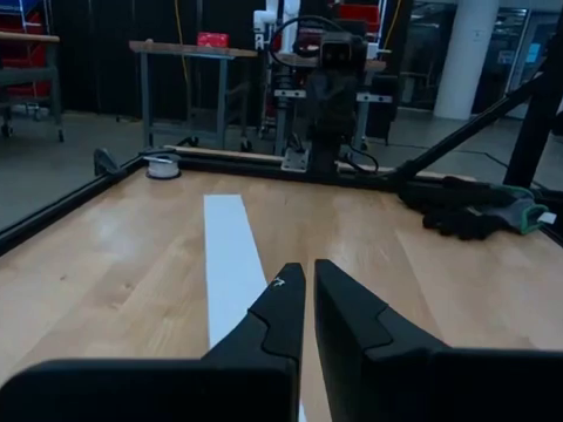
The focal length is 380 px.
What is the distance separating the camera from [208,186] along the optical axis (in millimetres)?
698

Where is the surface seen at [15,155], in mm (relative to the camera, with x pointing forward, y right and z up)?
(3251, -2347, 492)

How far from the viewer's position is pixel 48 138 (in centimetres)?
387.3

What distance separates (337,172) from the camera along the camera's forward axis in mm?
762

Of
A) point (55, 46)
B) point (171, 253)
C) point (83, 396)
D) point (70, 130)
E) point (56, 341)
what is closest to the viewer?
point (83, 396)

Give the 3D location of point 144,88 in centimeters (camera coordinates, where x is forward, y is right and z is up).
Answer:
(286.8, -104.7, 93.7)

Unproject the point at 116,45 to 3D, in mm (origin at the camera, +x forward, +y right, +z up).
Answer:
(4220, -1865, 1875)

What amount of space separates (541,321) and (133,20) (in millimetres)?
4715

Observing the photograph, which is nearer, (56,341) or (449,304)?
(56,341)

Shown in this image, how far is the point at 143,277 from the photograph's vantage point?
1.354ft

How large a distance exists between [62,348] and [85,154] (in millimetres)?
3594

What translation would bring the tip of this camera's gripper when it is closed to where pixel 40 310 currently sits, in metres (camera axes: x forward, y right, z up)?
(0.236, -0.233, -0.073)

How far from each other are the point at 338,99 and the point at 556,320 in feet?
1.223

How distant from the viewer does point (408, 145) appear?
4002 millimetres

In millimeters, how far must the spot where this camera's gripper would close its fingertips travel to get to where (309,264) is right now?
364

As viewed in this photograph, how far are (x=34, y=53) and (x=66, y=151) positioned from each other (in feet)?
3.899

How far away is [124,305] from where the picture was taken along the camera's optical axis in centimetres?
36.5

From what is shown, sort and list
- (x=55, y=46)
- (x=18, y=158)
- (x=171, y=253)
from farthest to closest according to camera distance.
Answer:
(x=55, y=46)
(x=18, y=158)
(x=171, y=253)

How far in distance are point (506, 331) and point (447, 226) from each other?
23.3 cm

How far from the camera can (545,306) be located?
42.8 centimetres

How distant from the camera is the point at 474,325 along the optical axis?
15.19 inches

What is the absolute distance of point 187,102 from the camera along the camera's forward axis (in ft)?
13.325

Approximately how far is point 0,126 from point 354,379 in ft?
17.017

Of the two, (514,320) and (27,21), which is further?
(27,21)

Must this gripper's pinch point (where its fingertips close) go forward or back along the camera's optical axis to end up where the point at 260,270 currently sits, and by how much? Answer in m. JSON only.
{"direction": "forward", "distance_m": 0.333}

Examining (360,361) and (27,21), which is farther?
(27,21)

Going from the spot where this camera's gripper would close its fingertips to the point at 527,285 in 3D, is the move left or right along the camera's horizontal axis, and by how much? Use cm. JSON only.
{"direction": "right", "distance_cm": 29.3}
